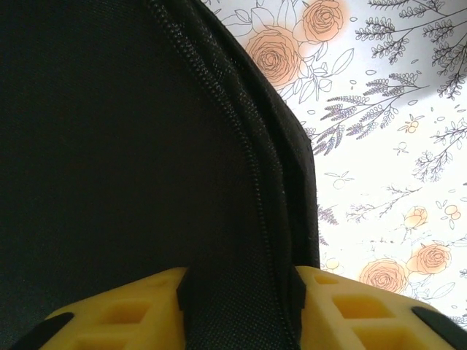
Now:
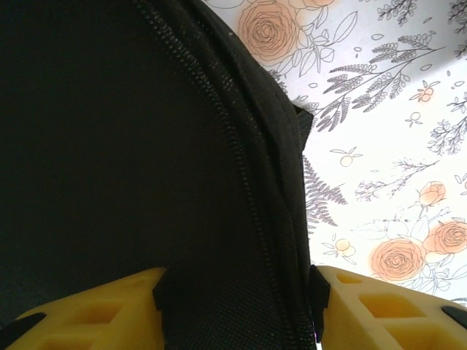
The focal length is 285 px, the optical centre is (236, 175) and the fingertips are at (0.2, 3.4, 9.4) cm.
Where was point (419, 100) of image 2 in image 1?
[406, 132]
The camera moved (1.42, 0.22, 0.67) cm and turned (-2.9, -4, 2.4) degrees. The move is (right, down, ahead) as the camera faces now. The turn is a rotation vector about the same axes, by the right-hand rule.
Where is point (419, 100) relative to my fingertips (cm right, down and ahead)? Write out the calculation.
Match in image 1: (406, 132)
Lens distortion: small
Corrected for the turn = (406, 132) rotated by (2.9, 4, -2.4) degrees = (434, 107)
Parallax in x = 434 - 419 = 15 px
Pixels from centre = 434 - 236 = 198 px
Depth = (focal length × move right - pixels from centre × move ahead) / parallax = (285 × 1.42 - 198 × 0.67) / 15 = (404.7 - 132.66) / 15 = 272.04 / 15 = 18.1 cm
Right of the camera ≈ 11.8 cm
Down from the camera ≈ -4.8 cm
Offset = (right, down, depth) - fingertips = (11.8, -4.8, 18.1) - (0.2, 3.4, 9.4) = (11.6, -8.2, 8.7) cm
Would the fingertips close on that exact spot? no
